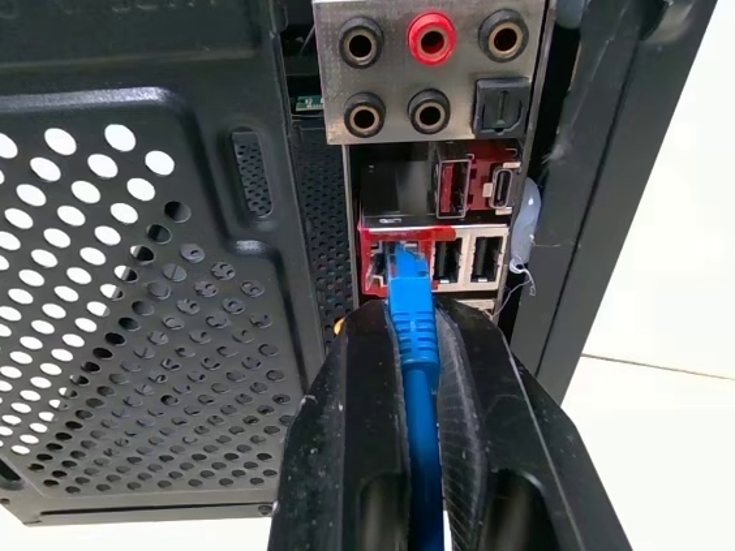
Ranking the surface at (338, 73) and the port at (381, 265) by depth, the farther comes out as the port at (381, 265).
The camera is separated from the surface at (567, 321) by 136 millimetres.
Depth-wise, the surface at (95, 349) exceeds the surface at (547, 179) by 24 millimetres.
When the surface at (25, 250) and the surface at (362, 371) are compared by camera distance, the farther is the surface at (25, 250).
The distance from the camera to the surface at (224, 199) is 103 millimetres.
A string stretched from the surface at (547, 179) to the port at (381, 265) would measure 40 millimetres.
